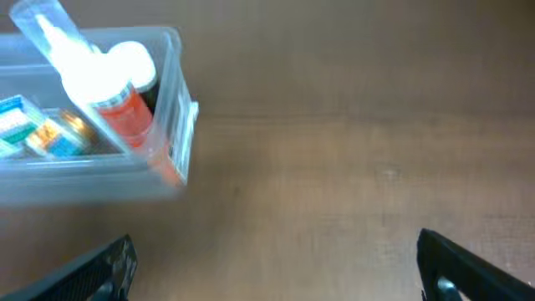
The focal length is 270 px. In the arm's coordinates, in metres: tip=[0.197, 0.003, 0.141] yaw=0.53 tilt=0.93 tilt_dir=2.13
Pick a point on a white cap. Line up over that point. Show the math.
White cap: at (129, 51)
Going straight down, the gripper lands at: (272, 277)
Offset right in the image ≈ -0.104 m
Offset up in the image ≈ 0.142 m
Image right, in the arm's axes = (cos(yaw), sin(yaw)) = (cos(0.53), sin(0.53)) = (0.863, 0.506)
Image up, in the arm's axes = (-sin(yaw), cos(yaw)) = (-0.506, 0.863)
Move = offset right · image right + offset up · image up = -0.104 · (0.863, 0.506) + 0.142 · (-0.506, 0.863) = (-0.162, 0.070) m
New position = tip + move = (0.197, 0.003) + (-0.162, 0.070) = (0.035, 0.073) m
Distance to move = √((-0.162)² + 0.070²) = 0.176 m
Lined up before the move (within 0.02 m)? 0.176 ≥ 0.02, so no
